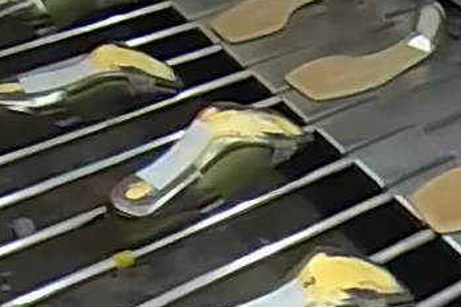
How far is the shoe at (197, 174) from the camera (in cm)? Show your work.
Opposite edges: (121, 245), (280, 113)
Physical size parallel to the image plane ≈ 20.0 cm
Apparent size = sqrt((280 - 121)^2 + (245 - 113)^2) = 207 px
Focal length ≈ 820 px
Distance from the camera = focal length * physical size / apparent size = 820 * 20.0 / 207 = 79.2 cm
